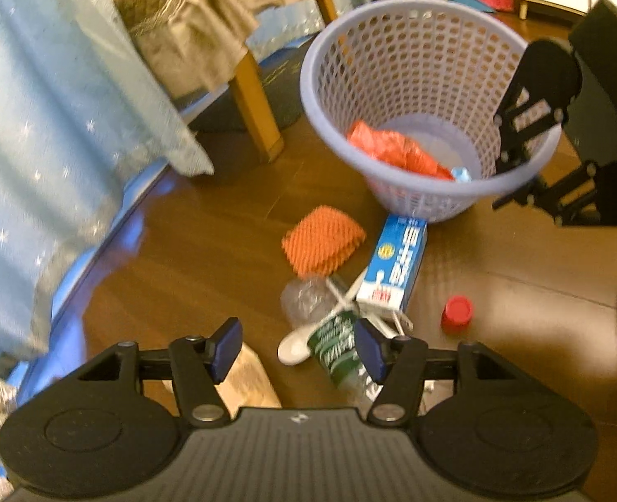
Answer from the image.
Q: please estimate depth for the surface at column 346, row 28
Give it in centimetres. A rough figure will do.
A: 25cm
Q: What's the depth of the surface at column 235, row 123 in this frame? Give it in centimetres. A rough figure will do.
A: 72cm
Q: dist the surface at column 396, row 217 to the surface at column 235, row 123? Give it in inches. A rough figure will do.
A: 21in
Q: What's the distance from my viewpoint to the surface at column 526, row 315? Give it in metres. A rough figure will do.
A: 0.28m
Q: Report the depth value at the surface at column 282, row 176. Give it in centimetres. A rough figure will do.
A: 53cm
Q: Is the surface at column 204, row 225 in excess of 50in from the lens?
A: Nope
